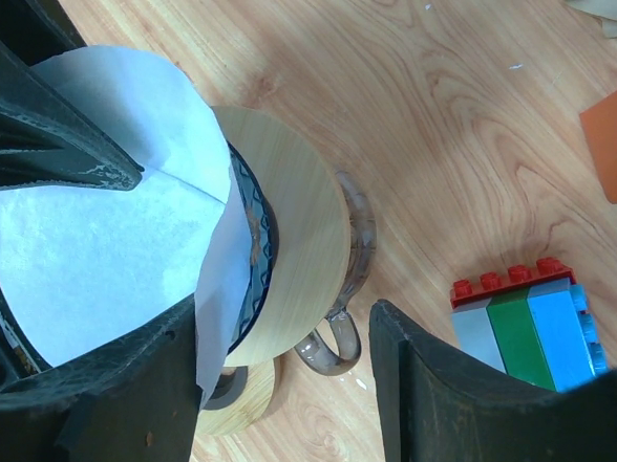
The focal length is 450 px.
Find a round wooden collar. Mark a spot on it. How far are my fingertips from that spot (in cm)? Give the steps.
Where the fingertips would meet: pixel (289, 303), depth ≈ 14.9 cm
Round wooden collar: pixel (294, 175), depth ≈ 19.3 cm
Forward = object depth - fingertip depth = 19.3 - 14.9 = 4.4 cm
Right of the fingertips ≈ 0.0 cm
Down from the fingertips ≈ -4.9 cm
Distance = sqrt(forward^2 + right^2 + down^2) = sqrt(4.4^2 + 0.0^2 + (-4.9)^2) = 6.6 cm
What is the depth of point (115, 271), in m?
0.139
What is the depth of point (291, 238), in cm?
19.6
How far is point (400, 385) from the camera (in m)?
0.094
